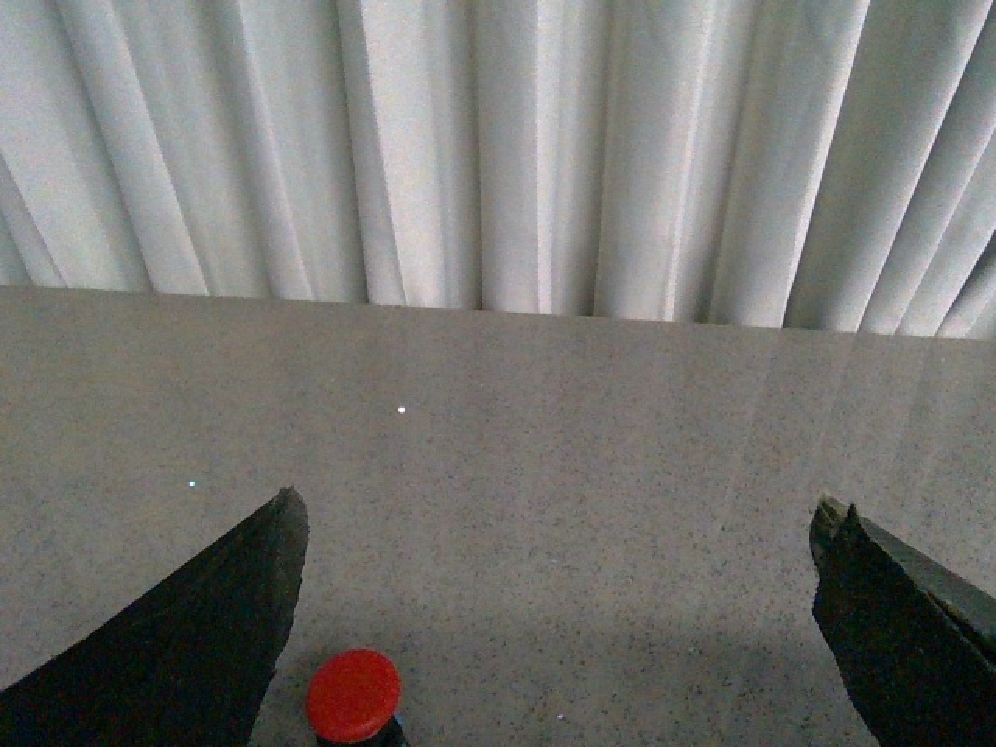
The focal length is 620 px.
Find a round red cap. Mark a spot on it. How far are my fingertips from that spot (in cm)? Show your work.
Where the fingertips would meet: at (551, 513), depth ≈ 10.2 cm
Round red cap: at (354, 694), depth ≈ 25.0 cm
Forward = object depth − fingertip depth = 25.0 − 10.2 = 14.8 cm
Right of the fingertips ≈ -6.7 cm
Down from the fingertips ≈ 10.5 cm
Distance = √(forward² + right² + down²) = √(14.8² + (-6.7)² + 10.5²) = 19.3 cm
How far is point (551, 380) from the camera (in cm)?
59.6
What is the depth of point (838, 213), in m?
0.605
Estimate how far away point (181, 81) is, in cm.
61.3
